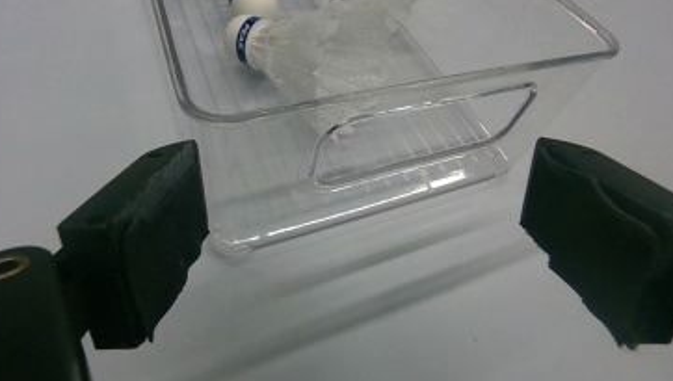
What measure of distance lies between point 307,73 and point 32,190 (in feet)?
0.386

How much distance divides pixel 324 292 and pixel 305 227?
2.9 centimetres

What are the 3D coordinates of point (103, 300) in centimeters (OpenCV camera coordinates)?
(-4.0, 1.9, 6.8)

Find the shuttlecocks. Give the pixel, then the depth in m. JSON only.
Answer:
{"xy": [287, 39], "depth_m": 0.168}

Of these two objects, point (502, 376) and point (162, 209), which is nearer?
point (162, 209)

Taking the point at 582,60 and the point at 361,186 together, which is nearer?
the point at 582,60

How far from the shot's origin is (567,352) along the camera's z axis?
0.512 feet

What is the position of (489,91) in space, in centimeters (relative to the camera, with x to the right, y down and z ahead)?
(5.0, -3.2, 13.1)

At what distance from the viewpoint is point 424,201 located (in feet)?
0.614

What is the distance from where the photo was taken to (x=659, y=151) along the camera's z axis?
23.9 centimetres

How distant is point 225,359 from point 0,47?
0.193 metres

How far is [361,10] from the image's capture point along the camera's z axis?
0.572ft

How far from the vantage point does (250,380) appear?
0.433 feet

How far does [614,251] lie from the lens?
0.075 meters

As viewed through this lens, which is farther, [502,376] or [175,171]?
[502,376]

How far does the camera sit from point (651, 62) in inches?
11.88

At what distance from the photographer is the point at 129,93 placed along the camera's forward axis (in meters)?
0.193

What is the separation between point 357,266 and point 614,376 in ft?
0.343
